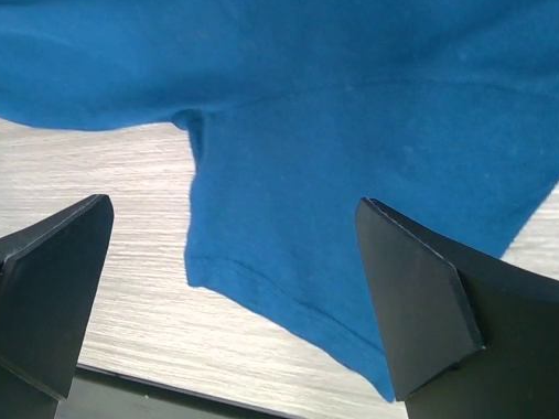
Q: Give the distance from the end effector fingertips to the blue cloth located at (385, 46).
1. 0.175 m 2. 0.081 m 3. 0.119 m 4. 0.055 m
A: 3.
